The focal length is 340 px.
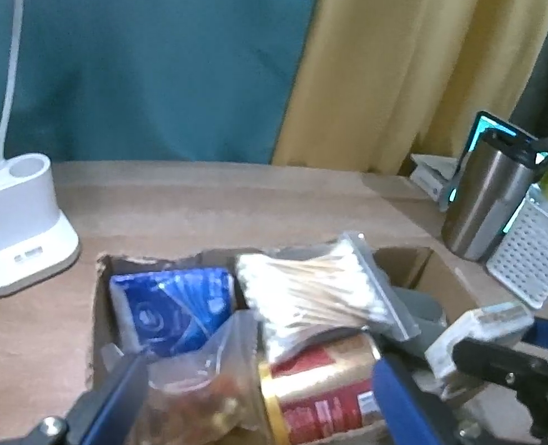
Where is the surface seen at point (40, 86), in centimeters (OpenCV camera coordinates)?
(-27.3, -17.6, 31.5)

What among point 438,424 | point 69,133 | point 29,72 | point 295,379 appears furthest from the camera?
point 69,133

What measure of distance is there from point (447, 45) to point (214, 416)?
58.5 cm

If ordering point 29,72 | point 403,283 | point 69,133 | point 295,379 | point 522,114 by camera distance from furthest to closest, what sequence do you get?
1. point 522,114
2. point 69,133
3. point 29,72
4. point 403,283
5. point 295,379

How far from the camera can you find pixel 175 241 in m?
0.310

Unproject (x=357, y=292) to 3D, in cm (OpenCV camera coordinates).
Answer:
(4.5, 3.7, 17.8)

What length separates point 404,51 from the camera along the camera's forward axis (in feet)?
1.291

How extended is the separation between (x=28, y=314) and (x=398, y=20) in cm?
50.3

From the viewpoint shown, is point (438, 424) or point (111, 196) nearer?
point (438, 424)

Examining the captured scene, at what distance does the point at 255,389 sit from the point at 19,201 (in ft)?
0.777

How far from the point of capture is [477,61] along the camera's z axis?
460 millimetres

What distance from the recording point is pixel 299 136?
471 millimetres

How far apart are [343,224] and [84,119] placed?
1.130 feet

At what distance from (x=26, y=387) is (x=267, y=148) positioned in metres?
0.410

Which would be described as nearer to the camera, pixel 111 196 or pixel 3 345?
pixel 3 345

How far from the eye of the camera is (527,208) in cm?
32.3

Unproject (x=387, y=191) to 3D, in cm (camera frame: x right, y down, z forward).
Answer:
(17.5, -5.1, 50.5)

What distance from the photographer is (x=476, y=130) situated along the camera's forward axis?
1.495 feet

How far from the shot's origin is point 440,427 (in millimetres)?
67

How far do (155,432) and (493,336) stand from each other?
7.14 inches

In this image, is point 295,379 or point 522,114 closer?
point 295,379

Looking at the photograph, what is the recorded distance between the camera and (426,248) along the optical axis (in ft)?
0.866

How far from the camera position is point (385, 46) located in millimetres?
389
